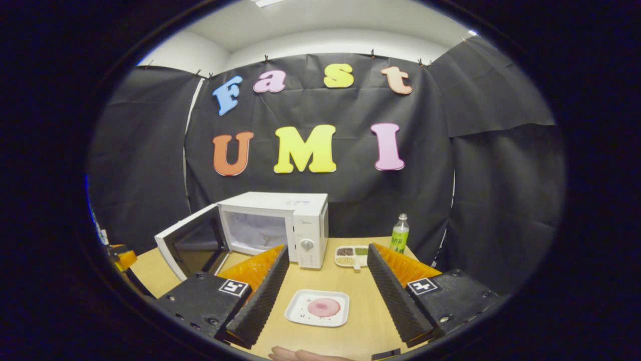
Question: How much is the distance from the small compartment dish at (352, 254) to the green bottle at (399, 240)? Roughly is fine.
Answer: 21 cm

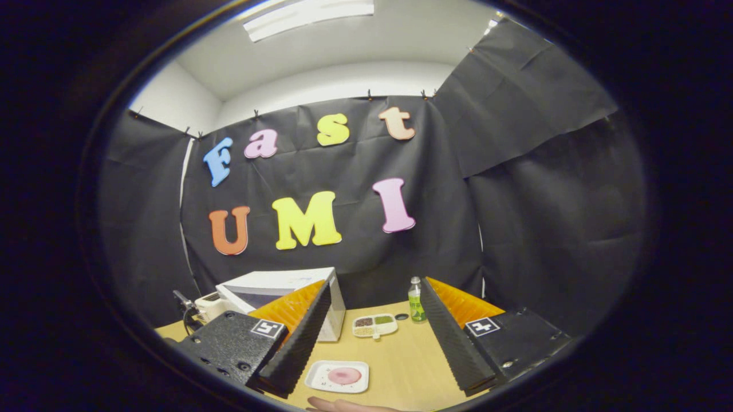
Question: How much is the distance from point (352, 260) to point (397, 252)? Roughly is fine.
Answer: 23 cm

